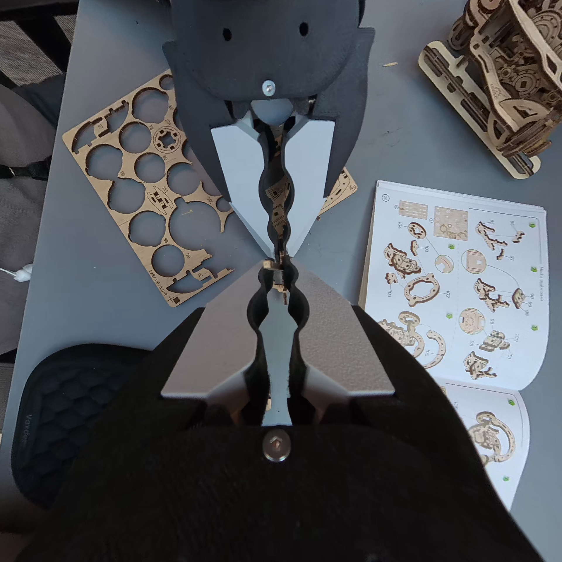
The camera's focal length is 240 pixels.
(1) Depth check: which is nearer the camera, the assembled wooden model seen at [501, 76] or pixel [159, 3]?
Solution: assembled wooden model seen at [501, 76]
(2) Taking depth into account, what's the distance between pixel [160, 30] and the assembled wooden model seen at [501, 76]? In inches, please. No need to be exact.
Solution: 10
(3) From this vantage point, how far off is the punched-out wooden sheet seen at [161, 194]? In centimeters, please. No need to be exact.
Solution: 19
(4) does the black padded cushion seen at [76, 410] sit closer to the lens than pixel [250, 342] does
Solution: no
